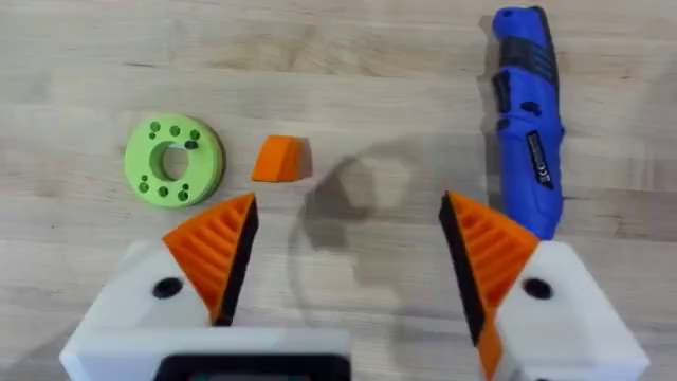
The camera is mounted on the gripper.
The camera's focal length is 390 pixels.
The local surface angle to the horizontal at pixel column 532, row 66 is 6°.
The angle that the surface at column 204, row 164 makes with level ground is 1°.
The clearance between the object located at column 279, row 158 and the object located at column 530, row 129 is 16.9 cm.
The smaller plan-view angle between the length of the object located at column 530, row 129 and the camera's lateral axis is 86°.
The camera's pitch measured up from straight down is 4°.
